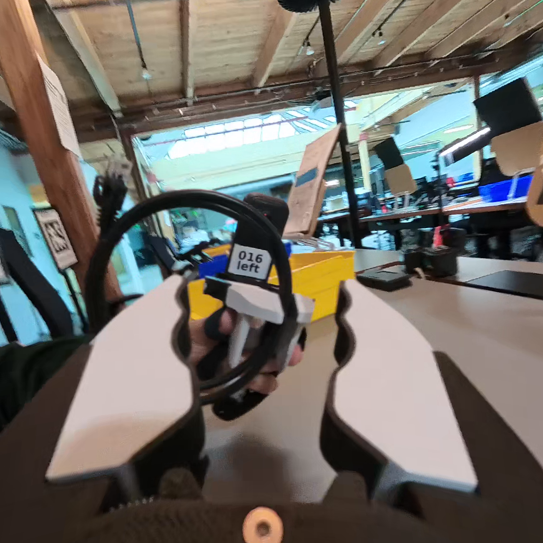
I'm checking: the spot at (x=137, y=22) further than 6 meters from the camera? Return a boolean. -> false
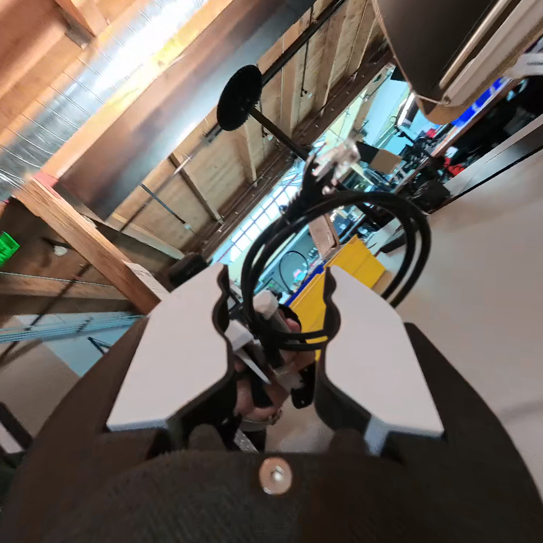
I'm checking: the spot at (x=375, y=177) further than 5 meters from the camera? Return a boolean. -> false
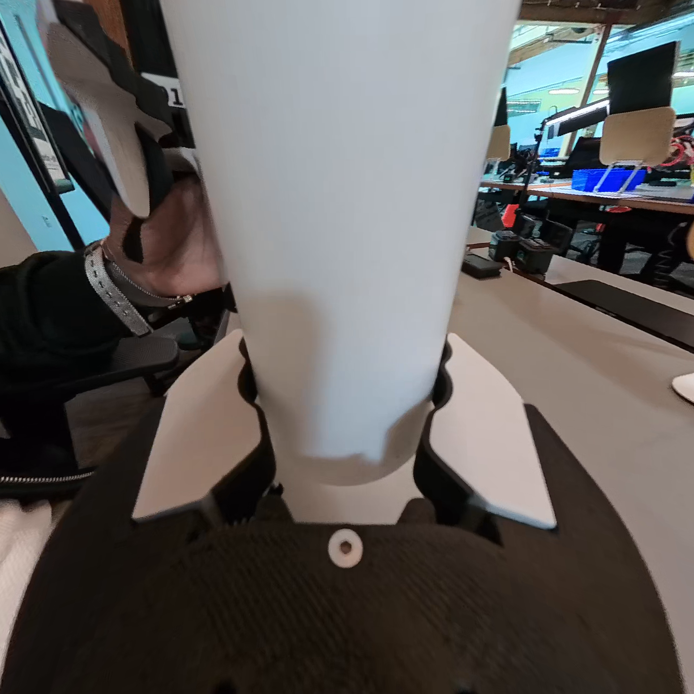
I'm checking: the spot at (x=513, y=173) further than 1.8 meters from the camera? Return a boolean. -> true
